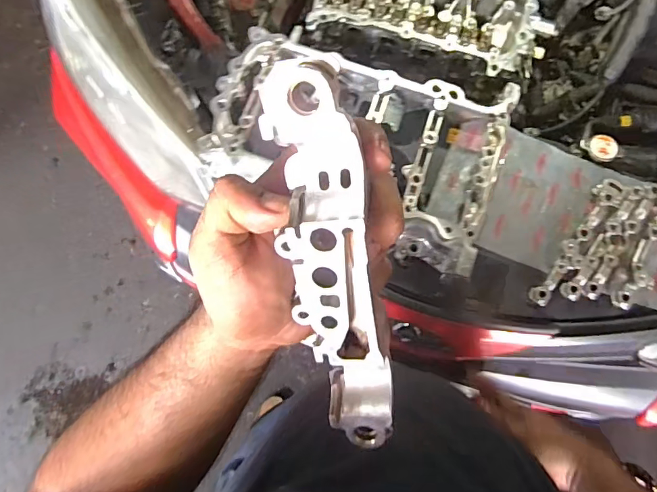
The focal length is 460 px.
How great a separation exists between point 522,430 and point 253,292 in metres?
0.412

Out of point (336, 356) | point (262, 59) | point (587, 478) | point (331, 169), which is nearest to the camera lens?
point (331, 169)

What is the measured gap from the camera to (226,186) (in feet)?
0.651

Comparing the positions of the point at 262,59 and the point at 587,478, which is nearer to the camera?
the point at 587,478

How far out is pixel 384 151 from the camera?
0.199 metres

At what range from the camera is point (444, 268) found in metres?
0.635

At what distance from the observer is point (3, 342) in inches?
64.38

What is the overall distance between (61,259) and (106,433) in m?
1.605

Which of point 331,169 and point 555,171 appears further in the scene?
point 555,171

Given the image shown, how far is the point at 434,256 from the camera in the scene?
0.632 m

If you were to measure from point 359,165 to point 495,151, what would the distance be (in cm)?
48.4

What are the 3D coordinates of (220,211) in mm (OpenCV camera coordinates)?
(-47, -15, 199)

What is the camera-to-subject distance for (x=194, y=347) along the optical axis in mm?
250

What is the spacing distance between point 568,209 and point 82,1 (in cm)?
77.5

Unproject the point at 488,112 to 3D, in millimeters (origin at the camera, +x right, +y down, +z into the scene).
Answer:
(220, -184, 630)

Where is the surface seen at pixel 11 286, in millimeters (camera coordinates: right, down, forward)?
(-1149, 148, 1655)

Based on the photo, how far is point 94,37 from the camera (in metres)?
0.676

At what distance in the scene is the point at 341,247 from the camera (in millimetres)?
187

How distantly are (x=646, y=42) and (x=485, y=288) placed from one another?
0.571m

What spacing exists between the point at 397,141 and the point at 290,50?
0.229 metres

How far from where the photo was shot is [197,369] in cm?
25.2

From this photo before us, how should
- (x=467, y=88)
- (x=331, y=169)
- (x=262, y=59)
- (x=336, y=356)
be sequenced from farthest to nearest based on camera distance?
(x=467, y=88)
(x=262, y=59)
(x=336, y=356)
(x=331, y=169)
